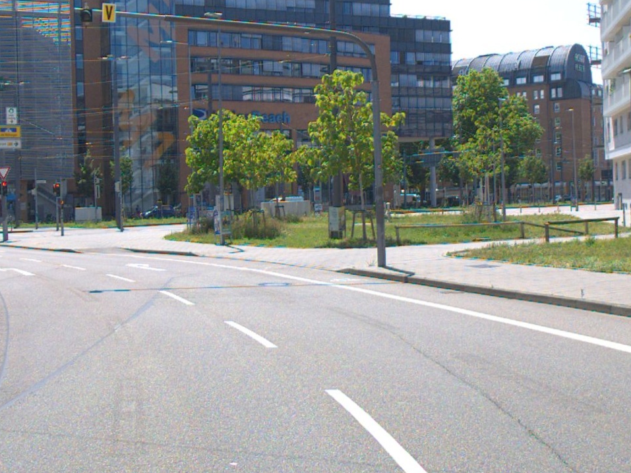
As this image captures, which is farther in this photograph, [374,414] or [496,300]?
[496,300]

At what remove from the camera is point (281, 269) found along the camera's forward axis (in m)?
28.7

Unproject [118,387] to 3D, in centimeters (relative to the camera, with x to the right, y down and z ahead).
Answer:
(-173, 127, 940)

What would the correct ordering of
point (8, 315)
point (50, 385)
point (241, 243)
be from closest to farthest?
point (50, 385)
point (8, 315)
point (241, 243)

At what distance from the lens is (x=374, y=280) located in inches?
930

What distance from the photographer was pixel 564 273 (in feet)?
69.9

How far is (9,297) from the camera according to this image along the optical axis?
2010 centimetres

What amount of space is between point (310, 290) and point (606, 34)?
62.3 meters

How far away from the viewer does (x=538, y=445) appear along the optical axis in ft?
22.7

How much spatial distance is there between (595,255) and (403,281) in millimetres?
5468

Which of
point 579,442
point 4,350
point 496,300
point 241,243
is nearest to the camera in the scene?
point 579,442

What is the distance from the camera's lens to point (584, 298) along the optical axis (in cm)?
1644

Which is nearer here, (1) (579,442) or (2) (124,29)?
(1) (579,442)

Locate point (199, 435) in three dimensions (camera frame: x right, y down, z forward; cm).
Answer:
(-81, 132, 744)

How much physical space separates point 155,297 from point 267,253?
16.7 metres

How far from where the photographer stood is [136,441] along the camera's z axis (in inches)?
287

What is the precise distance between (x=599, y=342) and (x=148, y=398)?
5556 mm

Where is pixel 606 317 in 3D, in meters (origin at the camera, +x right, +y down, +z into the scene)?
(4.08, 1.07, 15.03)

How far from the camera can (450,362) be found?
10.9 m

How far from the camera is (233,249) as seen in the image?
39.8 metres

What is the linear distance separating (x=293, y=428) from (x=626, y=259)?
55.8 ft

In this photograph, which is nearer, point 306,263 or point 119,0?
point 119,0

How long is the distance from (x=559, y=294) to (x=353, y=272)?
8.74 m
